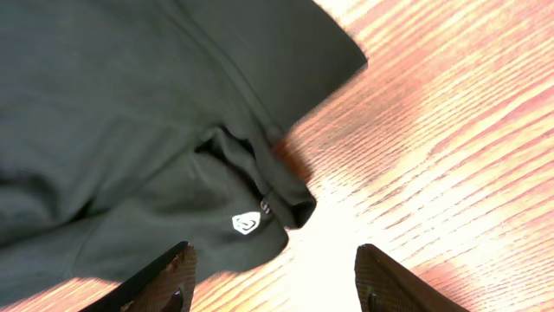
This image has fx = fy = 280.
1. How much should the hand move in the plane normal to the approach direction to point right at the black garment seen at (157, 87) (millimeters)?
left by 83 millimeters, up by 32 millimeters
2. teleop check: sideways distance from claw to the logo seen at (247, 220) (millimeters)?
left by 21 millimeters
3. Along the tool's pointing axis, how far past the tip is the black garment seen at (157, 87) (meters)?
roughly 0.125 meters
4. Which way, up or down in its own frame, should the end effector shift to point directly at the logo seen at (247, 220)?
down
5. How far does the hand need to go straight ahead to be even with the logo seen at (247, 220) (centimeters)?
roughly 10.0 centimeters
